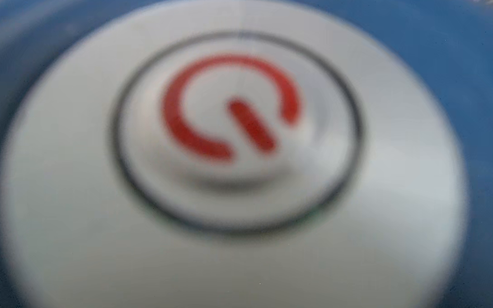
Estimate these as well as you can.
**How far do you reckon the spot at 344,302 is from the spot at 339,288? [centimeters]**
I get 0.4 cm.

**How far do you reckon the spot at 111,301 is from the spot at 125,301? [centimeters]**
I get 0.6 cm.

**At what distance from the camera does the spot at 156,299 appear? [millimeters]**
95 mm.

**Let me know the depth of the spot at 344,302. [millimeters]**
I'd say 100 mm.

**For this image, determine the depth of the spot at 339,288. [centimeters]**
Depth: 10.2 cm.

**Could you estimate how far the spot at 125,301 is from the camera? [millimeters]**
Roughly 93 mm.

